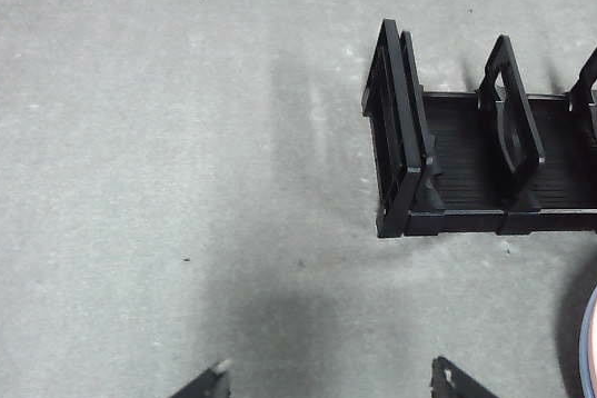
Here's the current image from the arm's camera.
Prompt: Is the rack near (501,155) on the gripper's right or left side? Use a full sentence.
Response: To center on the rack near (501,155), the arm must translate right.

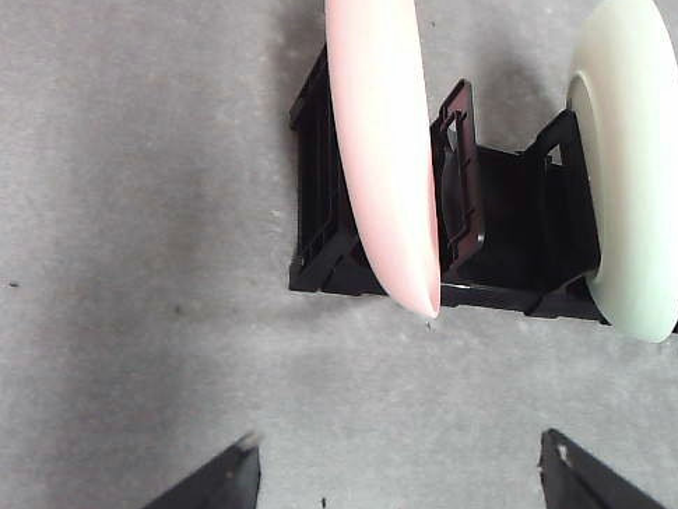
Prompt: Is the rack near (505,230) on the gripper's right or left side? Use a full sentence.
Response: To center on the rack near (505,230), the arm must translate right.

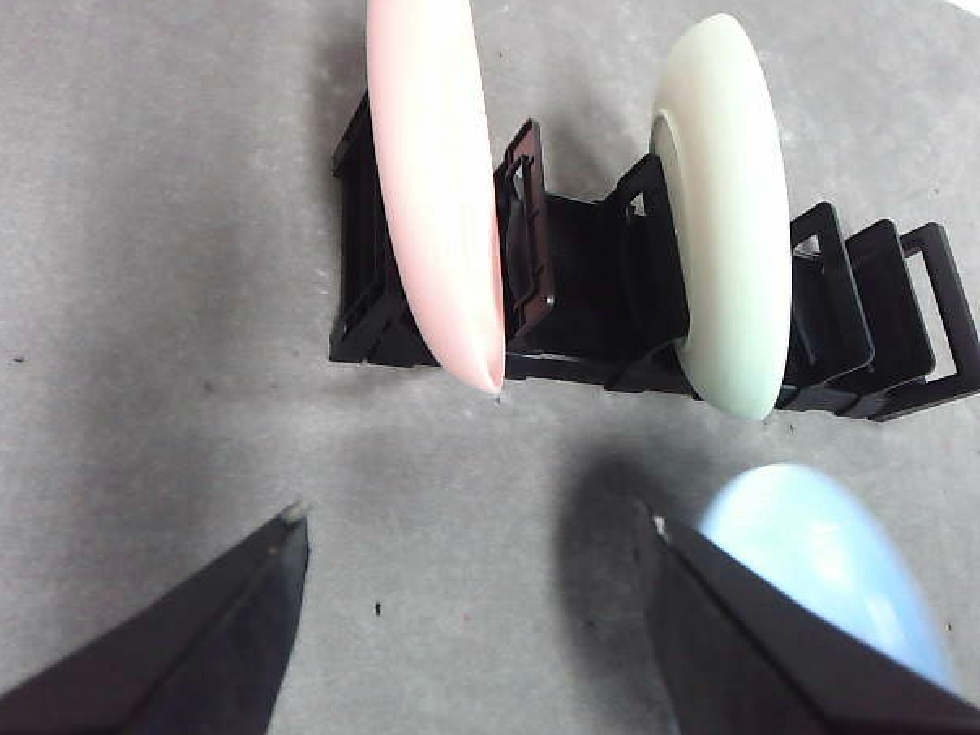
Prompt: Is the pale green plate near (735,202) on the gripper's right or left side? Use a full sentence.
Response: To center on the pale green plate near (735,202), the arm must translate right.

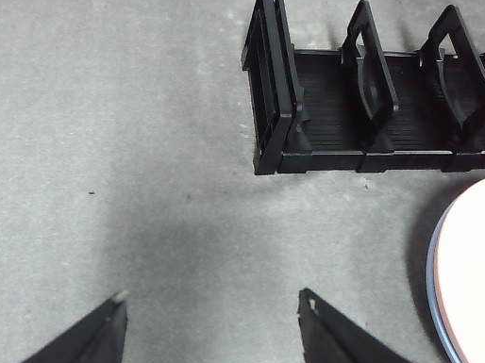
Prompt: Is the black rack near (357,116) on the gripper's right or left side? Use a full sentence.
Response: To center on the black rack near (357,116), the arm must translate right.

